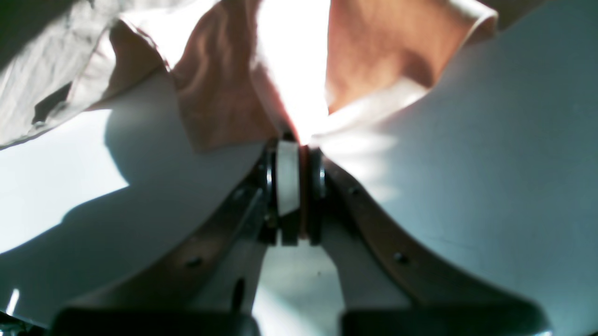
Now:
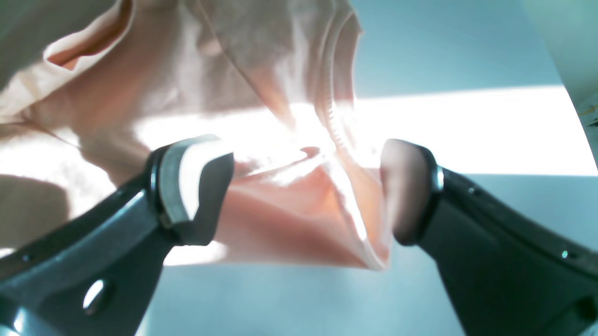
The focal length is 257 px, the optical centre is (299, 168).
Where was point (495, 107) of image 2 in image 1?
out of view
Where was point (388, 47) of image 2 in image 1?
out of view
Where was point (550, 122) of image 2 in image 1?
out of view
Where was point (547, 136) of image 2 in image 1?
out of view
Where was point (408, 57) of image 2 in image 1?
out of view
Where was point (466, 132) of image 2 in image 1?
out of view
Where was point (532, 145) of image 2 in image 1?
out of view
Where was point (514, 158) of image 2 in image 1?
out of view
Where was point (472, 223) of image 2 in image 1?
on the gripper
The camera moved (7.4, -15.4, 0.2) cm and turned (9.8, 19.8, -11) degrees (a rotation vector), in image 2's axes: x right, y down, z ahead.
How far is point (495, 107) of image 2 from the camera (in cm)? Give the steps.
Match in image 1: out of view, so can't triangulate
Depth by eye ≈ 22.5 cm
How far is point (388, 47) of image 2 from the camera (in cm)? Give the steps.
Match in image 1: out of view, so can't triangulate
Depth by eye ≈ 23.1 cm
